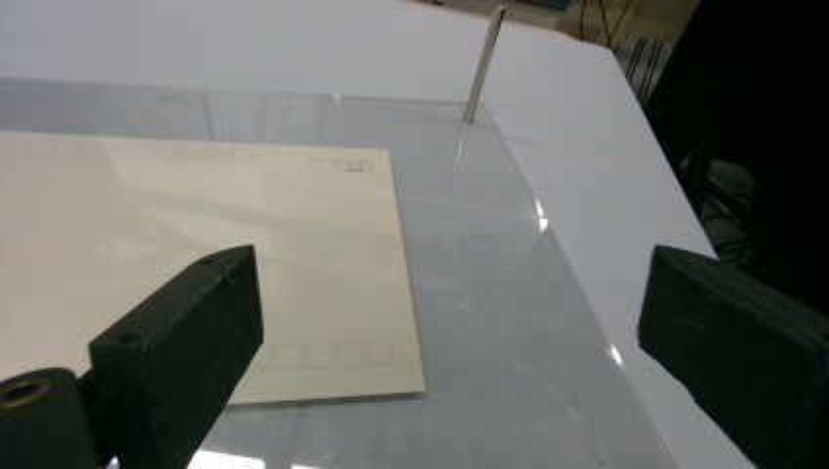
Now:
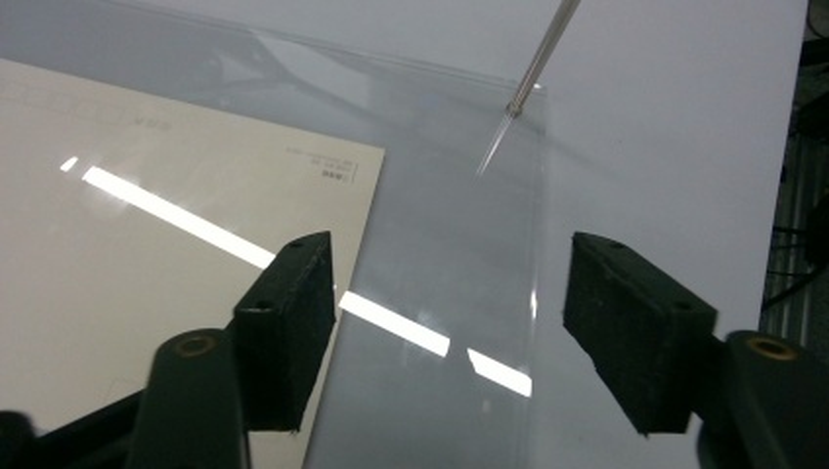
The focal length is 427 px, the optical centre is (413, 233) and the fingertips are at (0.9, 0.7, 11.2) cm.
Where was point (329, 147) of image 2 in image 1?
[343, 154]
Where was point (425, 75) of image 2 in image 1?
[393, 106]
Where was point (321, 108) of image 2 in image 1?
[325, 132]
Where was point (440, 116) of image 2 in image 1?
[417, 128]
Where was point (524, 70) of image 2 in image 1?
[469, 91]
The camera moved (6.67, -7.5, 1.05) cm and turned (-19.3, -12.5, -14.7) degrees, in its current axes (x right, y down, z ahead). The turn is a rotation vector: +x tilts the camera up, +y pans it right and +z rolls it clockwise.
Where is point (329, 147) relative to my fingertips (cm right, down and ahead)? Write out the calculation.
Match in image 1: (343, 154)
Lens distortion: small
Without the rotation = (343, 154) rotated by (19.3, 12.5, 14.7) degrees = (479, -14)
Shift in y = -14 - 147 = -161 px
Pixels from centre = -14 - 233 = -247 px
Depth = (focal length * move down - pixels from centre * move ahead) / shift = (427 * (-7.5) - (-247) * 1.05) / (-161) = (-3202.5 - (-259.35)) / (-161) = -2943.15 / (-161) = 18.3 cm
Right of the camera = (x - centre x) * depth / focal length = (329 - 413) * 18.3 / 427 = -3.6 cm
Down from the camera = (y - centre y) * depth / focal length = (147 - 233) * 18.3 / 427 = -3.7 cm
From the fingertips = (right, down, depth) - fingertips = (-3.6, -3.7, 18.3) - (0.9, 0.7, 11.2) = (-4.5, -4.4, 7.1) cm
Between the fingers? no
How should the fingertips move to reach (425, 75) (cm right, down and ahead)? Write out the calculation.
Match in image 1: (393, 106)
Lens distortion: small
Without the rotation = (393, 106) rotated by (19.3, 12.5, 14.7) degrees = (553, -68)
Shift in y = -68 - 75 = -143 px
Pixels from centre = -68 - 233 = -301 px
Depth = (focal length * move down - pixels from centre * move ahead) / shift = (427 * (-7.5) - (-301) * 1.05) / (-143) = (-3202.5 - (-316.05)) / (-143) = -2886.45 / (-143) = 20.2 cm
Right of the camera = (x - centre x) * depth / focal length = (425 - 413) * 20.2 / 427 = 0.6 cm
Down from the camera = (y - centre y) * depth / focal length = (75 - 233) * 20.2 / 427 = -7.5 cm
From the fingertips = (right, down, depth) - fingertips = (0.6, -7.5, 20.2) - (0.9, 0.7, 11.2) = (-0.3, -8.2, 9.0) cm
Between the fingers? no
